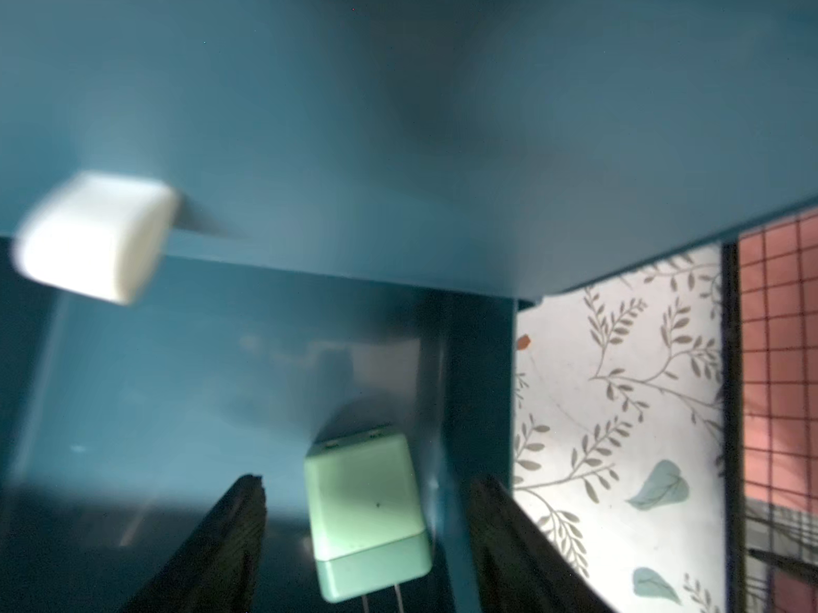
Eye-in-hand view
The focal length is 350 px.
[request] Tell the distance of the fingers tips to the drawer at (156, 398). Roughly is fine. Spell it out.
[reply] eleven centimetres
